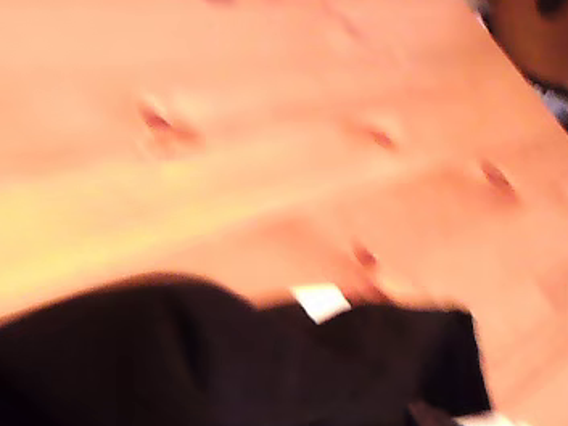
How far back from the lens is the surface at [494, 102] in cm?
62.6
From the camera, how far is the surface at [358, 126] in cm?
47.9
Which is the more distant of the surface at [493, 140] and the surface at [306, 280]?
surface at [493, 140]
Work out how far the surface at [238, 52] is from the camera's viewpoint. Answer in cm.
45.0
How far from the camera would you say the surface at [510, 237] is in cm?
50.9
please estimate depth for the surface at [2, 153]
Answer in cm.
30.0
